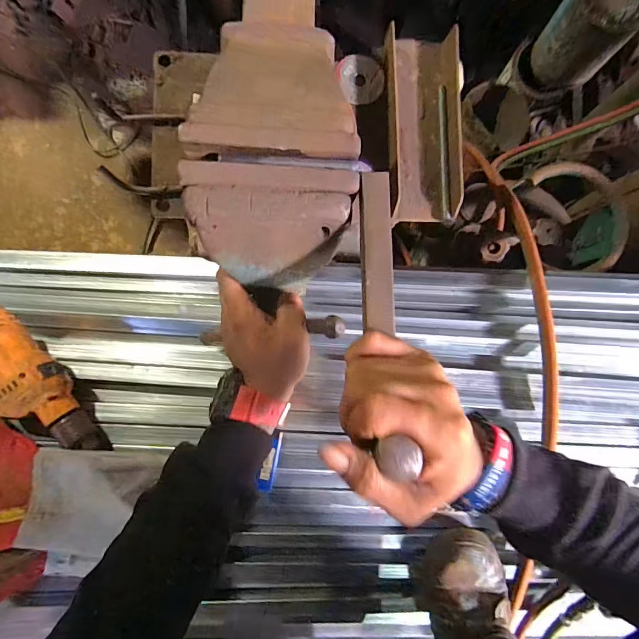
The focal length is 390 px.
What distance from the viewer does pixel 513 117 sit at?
3.397 feet

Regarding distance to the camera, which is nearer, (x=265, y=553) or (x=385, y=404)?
(x=385, y=404)

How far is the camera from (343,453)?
21.2 cm

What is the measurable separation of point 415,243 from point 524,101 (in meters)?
0.467

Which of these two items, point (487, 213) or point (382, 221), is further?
point (487, 213)

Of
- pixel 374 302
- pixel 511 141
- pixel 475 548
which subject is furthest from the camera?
pixel 511 141

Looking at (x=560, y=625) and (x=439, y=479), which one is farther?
(x=560, y=625)

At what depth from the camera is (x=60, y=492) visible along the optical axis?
0.494 m

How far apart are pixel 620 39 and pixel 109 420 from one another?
124.0cm

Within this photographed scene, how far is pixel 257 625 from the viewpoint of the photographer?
707 mm

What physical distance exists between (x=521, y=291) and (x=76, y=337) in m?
0.647

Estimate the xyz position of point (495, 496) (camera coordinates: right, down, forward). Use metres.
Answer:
(0.112, 0.112, 0.249)

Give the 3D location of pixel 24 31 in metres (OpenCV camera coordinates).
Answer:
(-0.926, -0.904, 1.231)

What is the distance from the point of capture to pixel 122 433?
1.785ft

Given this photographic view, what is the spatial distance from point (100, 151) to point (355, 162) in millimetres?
1202

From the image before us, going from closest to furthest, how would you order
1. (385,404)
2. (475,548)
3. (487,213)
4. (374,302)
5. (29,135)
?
(385,404)
(374,302)
(475,548)
(487,213)
(29,135)

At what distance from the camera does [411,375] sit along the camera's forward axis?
0.233 m

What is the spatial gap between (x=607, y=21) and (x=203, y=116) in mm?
974

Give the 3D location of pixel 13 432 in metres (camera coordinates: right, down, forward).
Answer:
(-0.378, 0.140, 0.486)

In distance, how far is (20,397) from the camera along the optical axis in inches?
18.76

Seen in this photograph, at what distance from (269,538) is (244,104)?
0.547 meters

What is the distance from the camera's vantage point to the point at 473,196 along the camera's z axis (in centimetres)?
69.6

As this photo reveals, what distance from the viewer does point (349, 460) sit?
0.210 meters
